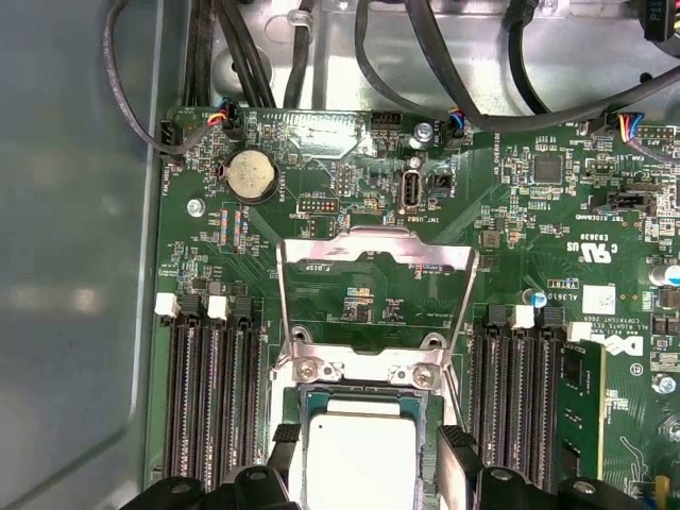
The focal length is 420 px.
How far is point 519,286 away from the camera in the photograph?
6.78 inches

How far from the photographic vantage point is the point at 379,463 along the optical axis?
0.163 meters

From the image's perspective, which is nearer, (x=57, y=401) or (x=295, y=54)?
(x=57, y=401)

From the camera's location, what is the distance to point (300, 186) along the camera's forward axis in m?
0.177

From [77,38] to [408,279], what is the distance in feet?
0.461

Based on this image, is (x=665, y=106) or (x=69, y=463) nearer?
(x=69, y=463)

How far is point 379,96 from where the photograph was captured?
191 mm

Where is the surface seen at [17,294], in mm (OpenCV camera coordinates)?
(-84, 9, 109)

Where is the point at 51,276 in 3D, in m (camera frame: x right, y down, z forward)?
(-0.083, 0.005, 0.121)

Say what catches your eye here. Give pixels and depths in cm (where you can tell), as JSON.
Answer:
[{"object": "metal wall", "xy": [74, 267], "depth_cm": 13.2}, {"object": "cpu cover", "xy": [361, 254]}, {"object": "coin battery", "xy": [253, 173], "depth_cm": 17.2}]

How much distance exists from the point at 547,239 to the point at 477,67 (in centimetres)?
8.4

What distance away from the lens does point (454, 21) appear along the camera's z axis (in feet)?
0.626

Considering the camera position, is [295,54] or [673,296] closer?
[673,296]

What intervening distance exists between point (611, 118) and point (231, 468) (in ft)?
0.671

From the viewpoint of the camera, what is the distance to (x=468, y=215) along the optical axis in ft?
0.571

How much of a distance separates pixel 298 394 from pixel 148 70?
14.5 cm

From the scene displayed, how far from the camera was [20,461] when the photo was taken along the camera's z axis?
0.113m

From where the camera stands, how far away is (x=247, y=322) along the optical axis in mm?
161
